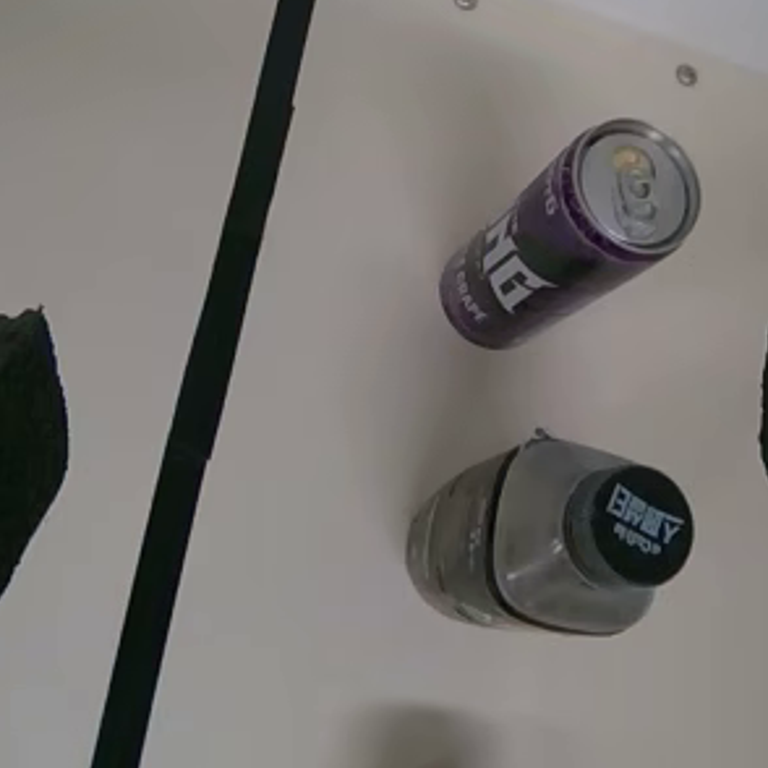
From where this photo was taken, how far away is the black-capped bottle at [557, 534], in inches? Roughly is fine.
13 inches
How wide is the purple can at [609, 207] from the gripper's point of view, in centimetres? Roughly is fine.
5 centimetres
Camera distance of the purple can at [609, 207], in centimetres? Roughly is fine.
38 centimetres
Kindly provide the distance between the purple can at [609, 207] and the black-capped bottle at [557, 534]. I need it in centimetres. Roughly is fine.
12 centimetres
